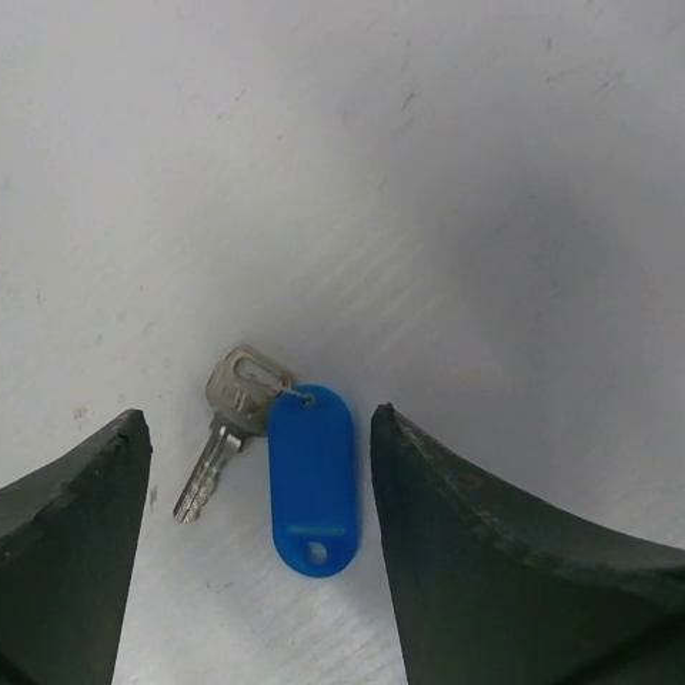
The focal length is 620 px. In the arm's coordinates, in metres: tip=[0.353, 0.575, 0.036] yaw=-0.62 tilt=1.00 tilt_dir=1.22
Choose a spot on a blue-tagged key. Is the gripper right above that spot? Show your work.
Blue-tagged key: pixel (311, 441)
Where the gripper would land: (270, 420)
Error right in the picture ≈ 0.011 m
Error up in the picture ≈ -0.005 m
Picture right, in the arm's axes = (cos(yaw), sin(yaw)) = (cos(-0.62), sin(-0.62)) = (0.814, -0.581)
Picture up, in the arm's axes = (-sin(yaw), cos(yaw)) = (0.581, 0.814)
Move = error right × picture right + error up × picture up = 0.011 × (0.814, -0.581) + (-0.005) × (0.581, 0.814) = (0.006, -0.010) m
New position = tip + move = (0.353, 0.575) + (0.006, -0.010) = (0.359, 0.565) m
Length of the move = √(0.006² + (-0.010)²) = 0.012 m
Lined up (within 0.02 m)? 0.012 < 0.02, so yes
